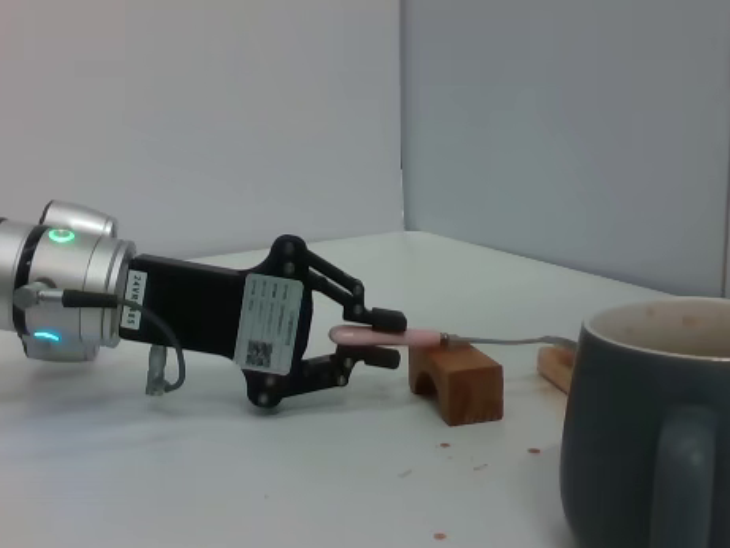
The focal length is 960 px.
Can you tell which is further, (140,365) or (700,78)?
(700,78)

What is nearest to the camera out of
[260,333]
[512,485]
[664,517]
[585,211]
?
[664,517]

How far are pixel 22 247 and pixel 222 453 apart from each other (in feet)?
0.47

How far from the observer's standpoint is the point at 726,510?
0.31 meters

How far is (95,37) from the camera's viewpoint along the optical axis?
0.84 meters

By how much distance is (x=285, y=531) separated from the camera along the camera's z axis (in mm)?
381

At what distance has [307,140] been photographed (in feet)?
3.11

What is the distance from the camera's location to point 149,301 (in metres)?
0.49

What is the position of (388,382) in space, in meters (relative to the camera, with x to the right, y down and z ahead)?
(0.014, 0.063, 0.551)

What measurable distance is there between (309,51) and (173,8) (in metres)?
0.14

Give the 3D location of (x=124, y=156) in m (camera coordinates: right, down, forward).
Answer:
(-0.220, -0.108, 0.874)

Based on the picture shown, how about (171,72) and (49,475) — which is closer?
(49,475)

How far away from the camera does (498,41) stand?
0.85m

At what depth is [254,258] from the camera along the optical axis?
0.91m

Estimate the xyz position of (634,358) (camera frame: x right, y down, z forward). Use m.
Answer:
(0.086, 0.027, 0.312)

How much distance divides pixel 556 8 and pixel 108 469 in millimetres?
536

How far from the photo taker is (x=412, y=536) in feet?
1.23

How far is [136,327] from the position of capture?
0.49 m

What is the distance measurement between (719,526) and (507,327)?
1.150 ft

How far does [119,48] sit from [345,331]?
46.8cm

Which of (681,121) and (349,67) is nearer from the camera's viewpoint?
(681,121)

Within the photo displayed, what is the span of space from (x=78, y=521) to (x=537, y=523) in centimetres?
18.7

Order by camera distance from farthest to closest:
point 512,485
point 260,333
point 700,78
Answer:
point 700,78, point 260,333, point 512,485
